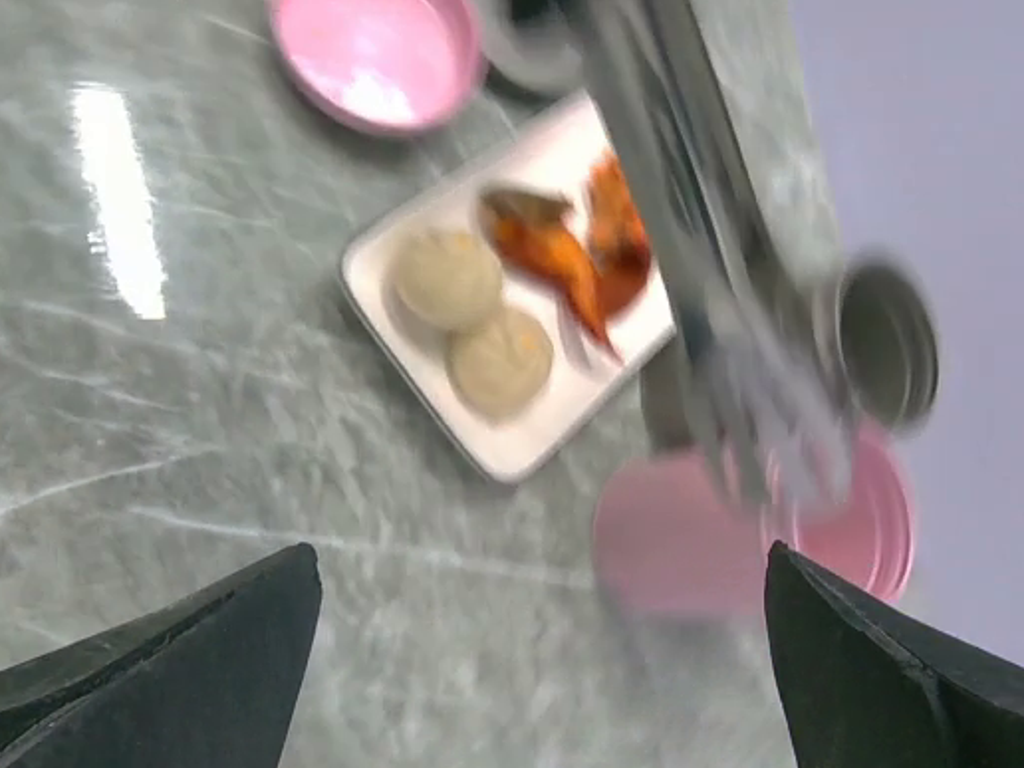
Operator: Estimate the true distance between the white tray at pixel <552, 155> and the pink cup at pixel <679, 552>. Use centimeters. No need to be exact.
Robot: 26 centimeters
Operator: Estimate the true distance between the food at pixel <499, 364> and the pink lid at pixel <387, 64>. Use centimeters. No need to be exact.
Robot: 19 centimeters
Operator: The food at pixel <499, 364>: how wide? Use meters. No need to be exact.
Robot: 0.06 meters
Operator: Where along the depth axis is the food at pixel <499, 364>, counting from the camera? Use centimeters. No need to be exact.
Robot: 42 centimeters
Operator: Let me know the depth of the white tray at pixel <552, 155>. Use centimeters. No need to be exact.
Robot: 49 centimeters
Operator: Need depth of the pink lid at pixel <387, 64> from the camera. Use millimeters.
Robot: 439 millimeters
